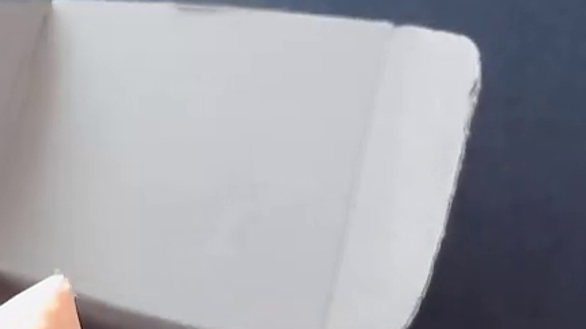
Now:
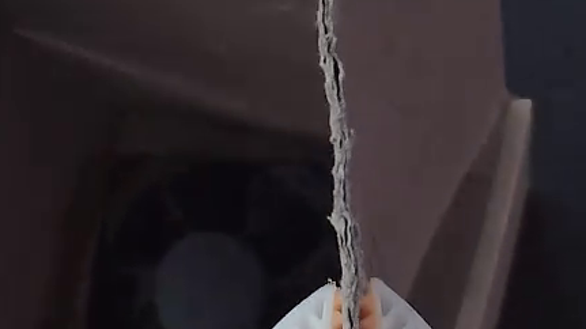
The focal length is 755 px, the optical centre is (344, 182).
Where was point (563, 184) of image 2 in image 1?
out of view
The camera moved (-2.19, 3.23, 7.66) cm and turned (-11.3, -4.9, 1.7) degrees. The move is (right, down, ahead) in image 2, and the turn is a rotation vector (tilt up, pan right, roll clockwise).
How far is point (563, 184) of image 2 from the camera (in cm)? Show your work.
Same point in image 1: out of view, so can't triangulate
Depth ≈ 26.5 cm
